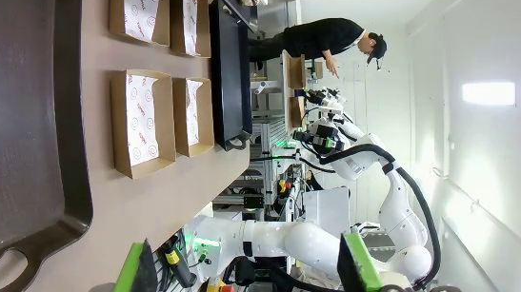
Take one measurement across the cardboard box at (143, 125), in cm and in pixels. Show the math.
Actual span ≈ 15.3 cm
Edges: (140, 70), (146, 175)
Span in the image = sqrt((146 - 140)^2 + (175 - 70)^2) = 105 px
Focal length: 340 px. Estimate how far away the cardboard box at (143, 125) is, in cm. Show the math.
Distance = focal length * actual span / span in the image = 340 * 15.3 / 105 = 49.5 cm
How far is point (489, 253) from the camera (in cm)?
241.4
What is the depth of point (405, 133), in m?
4.48
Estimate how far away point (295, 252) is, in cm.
93.4
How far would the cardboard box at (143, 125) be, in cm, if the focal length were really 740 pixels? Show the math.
Distance = focal length * actual span / span in the image = 740 * 15.3 / 105 = 107.8 cm
